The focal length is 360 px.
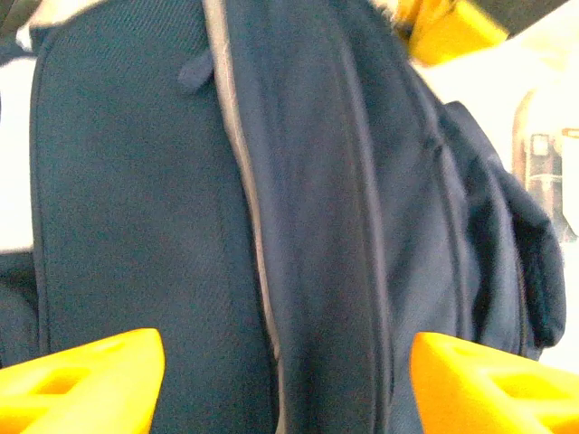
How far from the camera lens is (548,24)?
274 mm

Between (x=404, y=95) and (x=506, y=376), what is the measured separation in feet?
0.401

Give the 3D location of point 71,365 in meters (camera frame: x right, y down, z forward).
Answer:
(-0.043, 0.030, 0.071)

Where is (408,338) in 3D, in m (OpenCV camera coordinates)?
(0.047, 0.045, 0.135)

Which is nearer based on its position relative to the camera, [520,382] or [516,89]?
[520,382]

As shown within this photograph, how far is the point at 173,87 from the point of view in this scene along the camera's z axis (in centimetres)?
19.0

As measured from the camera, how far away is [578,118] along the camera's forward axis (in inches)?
9.80

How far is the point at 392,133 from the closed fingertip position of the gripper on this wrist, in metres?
0.105

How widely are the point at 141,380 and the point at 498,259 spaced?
0.507 feet

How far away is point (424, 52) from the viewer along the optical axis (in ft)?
0.548

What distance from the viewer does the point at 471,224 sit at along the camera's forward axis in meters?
0.172

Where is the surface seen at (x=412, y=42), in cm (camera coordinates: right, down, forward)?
(6.1, -8.4, 16.7)

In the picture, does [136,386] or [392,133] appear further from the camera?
[392,133]

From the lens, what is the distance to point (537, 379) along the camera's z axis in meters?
0.069

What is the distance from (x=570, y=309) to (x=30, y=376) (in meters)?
0.271

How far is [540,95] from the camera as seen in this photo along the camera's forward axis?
0.851 feet

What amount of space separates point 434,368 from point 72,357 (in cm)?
7.9

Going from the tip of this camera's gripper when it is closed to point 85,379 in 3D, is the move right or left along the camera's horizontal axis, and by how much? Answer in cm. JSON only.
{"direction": "left", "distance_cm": 3.8}

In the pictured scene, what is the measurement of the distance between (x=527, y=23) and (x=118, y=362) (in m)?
0.187

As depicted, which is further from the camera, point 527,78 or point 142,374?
point 527,78

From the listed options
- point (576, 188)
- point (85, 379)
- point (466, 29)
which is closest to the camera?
point (85, 379)

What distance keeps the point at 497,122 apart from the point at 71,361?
292 mm

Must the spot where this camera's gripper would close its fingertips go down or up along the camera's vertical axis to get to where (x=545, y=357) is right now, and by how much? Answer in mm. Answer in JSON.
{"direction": "down", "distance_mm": 49}

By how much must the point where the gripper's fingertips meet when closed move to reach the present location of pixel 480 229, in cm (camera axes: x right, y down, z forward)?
(9.4, -3.0, 7.6)

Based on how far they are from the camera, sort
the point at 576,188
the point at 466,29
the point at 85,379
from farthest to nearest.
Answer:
1. the point at 576,188
2. the point at 466,29
3. the point at 85,379

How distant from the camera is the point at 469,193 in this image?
6.90 inches

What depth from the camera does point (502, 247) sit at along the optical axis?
162 millimetres
